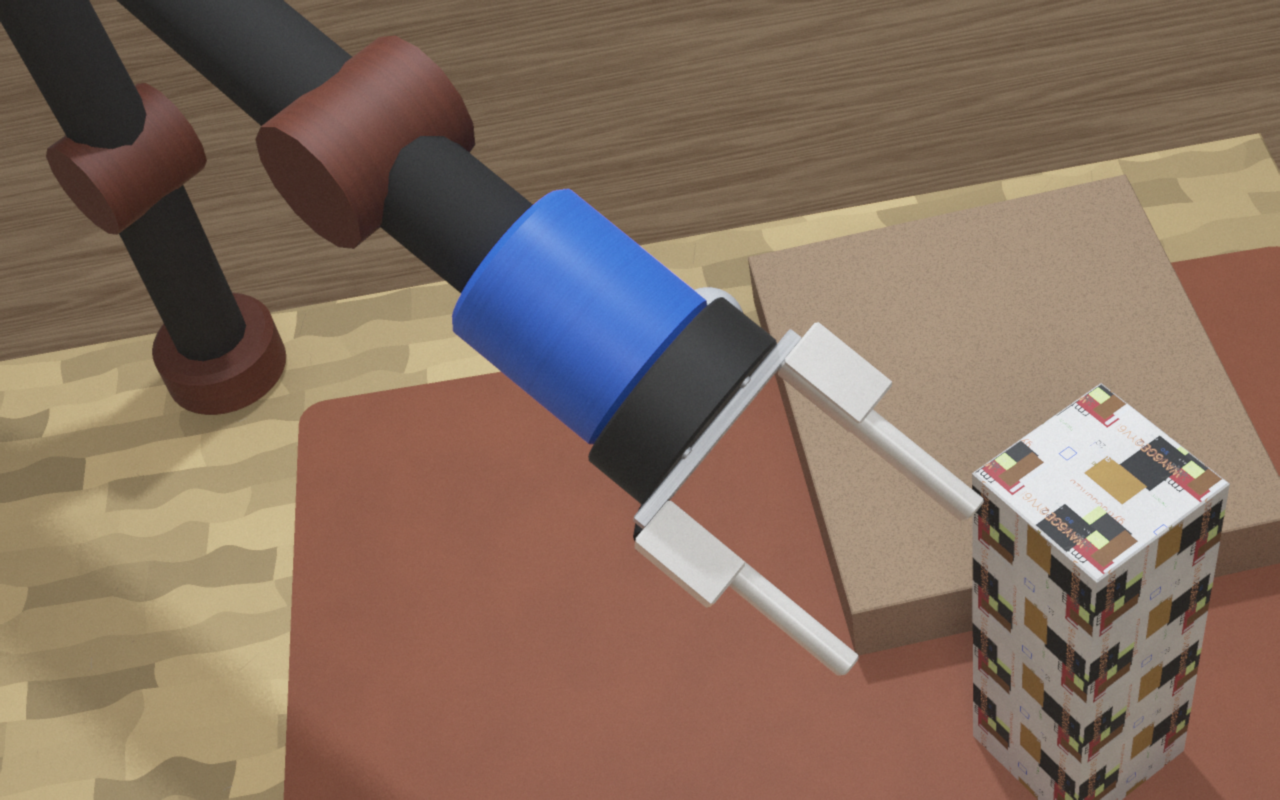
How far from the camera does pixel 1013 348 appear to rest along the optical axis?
987 millimetres

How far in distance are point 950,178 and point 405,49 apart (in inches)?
54.63

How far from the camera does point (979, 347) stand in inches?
39.01

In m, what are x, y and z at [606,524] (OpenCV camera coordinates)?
(-0.018, 0.068, 1.000)

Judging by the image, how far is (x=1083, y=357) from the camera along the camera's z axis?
976mm

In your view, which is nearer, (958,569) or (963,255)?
(958,569)

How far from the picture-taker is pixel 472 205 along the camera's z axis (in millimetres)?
676

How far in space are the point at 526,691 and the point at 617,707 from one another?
4.9 cm

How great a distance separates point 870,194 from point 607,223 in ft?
4.458

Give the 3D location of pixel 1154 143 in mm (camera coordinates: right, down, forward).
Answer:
(559, -279, 1995)

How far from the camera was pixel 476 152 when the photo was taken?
2.141 meters

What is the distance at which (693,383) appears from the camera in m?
0.648

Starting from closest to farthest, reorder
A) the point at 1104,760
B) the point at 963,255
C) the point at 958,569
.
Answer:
the point at 1104,760 < the point at 958,569 < the point at 963,255

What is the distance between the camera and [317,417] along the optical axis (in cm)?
108.0

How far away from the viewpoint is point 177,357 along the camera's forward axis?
42.52 inches

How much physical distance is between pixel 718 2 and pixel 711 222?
1.255 ft

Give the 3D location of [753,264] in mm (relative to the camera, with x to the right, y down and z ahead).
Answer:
(65, -78, 1054)

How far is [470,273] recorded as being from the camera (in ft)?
2.225

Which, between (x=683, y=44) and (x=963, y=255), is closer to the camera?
(x=963, y=255)

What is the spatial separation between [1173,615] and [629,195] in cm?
136.2

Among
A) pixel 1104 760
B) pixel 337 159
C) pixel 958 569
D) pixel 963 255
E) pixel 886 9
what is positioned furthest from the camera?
pixel 886 9

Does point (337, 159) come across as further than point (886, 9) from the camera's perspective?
No

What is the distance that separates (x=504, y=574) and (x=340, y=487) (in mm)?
120
